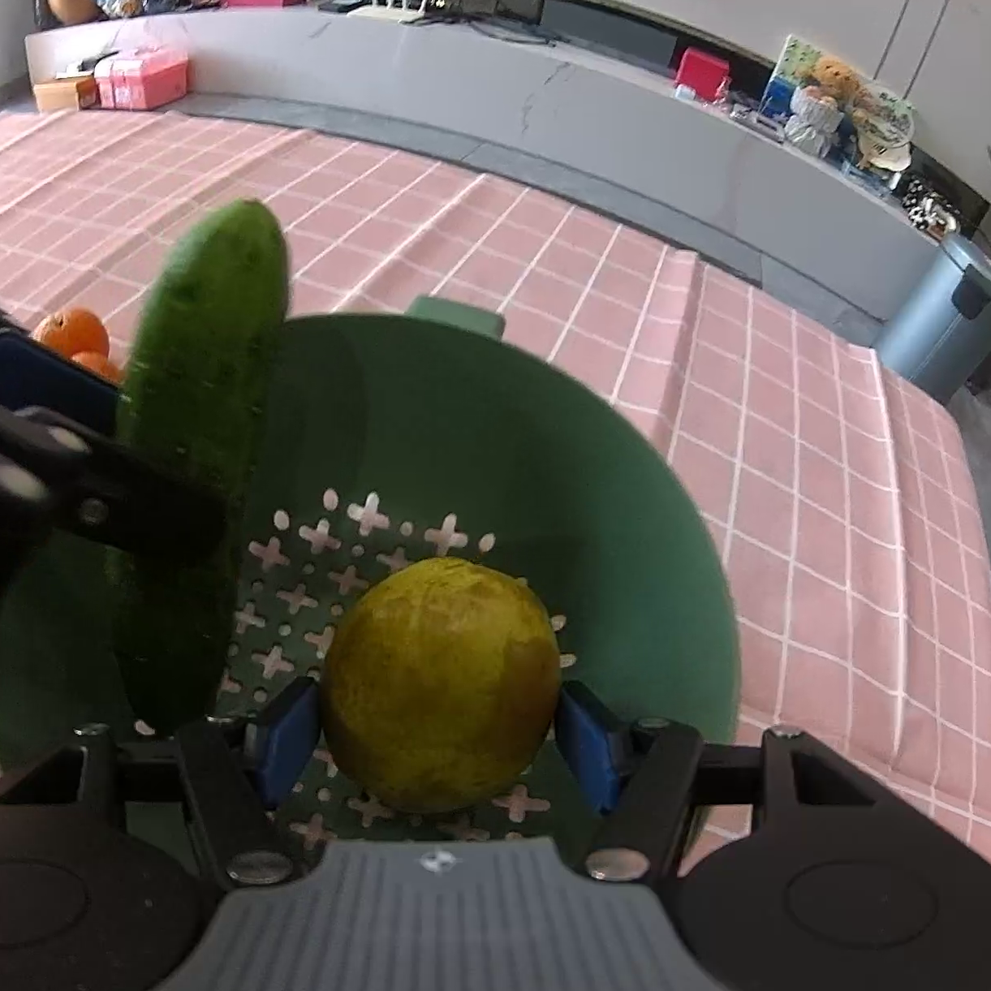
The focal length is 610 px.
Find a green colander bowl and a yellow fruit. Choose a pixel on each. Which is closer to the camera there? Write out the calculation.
Green colander bowl: at (415, 437), depth ≈ 21.4 cm
Yellow fruit: at (442, 675), depth ≈ 11.3 cm
Depths: 11.3 < 21.4
Closer to the camera: yellow fruit
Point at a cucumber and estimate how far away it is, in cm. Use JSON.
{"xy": [208, 338], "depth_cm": 10.8}
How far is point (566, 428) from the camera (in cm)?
18.6
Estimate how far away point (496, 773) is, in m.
0.12
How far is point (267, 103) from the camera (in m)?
1.40
